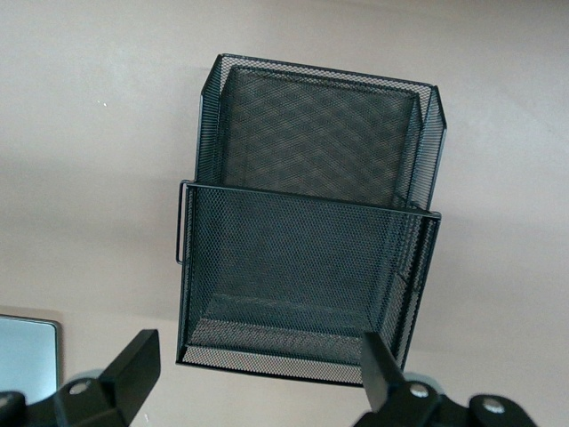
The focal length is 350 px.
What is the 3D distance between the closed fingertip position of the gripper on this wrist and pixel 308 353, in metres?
0.252

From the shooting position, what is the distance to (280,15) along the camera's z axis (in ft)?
1.405

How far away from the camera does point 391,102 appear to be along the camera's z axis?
446 mm

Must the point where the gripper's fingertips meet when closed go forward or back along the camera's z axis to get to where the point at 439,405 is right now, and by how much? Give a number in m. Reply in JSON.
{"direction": "back", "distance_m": 0.064}

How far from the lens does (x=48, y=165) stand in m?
0.476

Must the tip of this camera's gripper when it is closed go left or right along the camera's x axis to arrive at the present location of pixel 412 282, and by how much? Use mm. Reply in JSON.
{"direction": "right", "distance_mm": 143}

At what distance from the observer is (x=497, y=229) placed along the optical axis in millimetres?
484

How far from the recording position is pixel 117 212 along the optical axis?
0.489 metres

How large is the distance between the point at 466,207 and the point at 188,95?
40.8 cm

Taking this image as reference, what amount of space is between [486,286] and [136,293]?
1.714 feet

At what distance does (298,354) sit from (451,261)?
0.872 feet

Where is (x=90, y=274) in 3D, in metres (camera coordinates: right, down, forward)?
(-0.295, 0.089, 0.512)

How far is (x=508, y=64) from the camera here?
43.6cm

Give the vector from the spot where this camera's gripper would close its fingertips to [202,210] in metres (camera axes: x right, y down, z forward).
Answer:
(-0.077, -0.064, 0.196)

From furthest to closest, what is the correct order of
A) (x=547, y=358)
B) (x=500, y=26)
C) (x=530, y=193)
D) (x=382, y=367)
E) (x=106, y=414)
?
(x=547, y=358) → (x=530, y=193) → (x=500, y=26) → (x=382, y=367) → (x=106, y=414)

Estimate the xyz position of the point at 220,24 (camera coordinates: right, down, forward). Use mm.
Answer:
(-83, -241, 432)

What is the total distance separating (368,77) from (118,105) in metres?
0.326

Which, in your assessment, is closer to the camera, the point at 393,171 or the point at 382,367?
the point at 382,367

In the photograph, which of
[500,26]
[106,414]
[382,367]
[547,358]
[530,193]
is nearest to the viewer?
[106,414]

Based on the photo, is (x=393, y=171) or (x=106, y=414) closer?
(x=106, y=414)

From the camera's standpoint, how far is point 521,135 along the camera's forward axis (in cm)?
45.5

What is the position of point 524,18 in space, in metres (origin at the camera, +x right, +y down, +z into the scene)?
(0.295, -0.244, 0.424)

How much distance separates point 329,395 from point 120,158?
47.9 cm

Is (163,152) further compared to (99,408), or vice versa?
(163,152)

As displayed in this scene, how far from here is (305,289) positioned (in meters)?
0.496

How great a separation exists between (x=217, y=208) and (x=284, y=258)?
144mm

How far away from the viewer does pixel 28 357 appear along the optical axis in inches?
21.41
